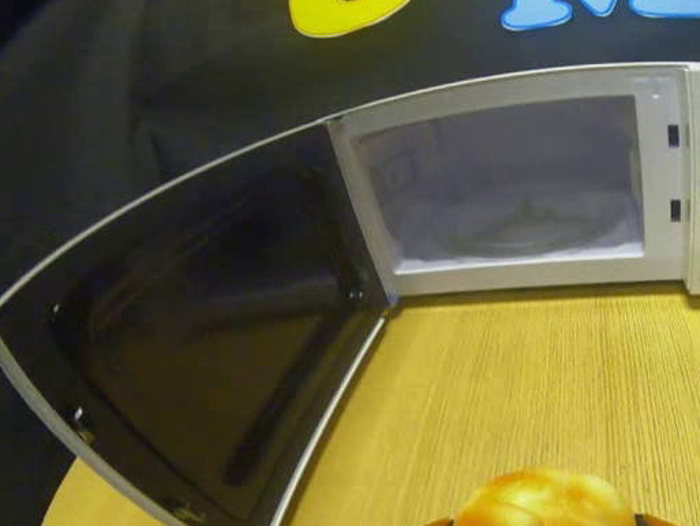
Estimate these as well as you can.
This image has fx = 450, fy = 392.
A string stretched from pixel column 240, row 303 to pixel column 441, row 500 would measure 20.2 cm.
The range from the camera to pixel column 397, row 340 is 42.6 cm.
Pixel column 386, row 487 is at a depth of 26.7 cm.
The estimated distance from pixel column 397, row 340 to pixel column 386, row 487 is 18.2 cm.
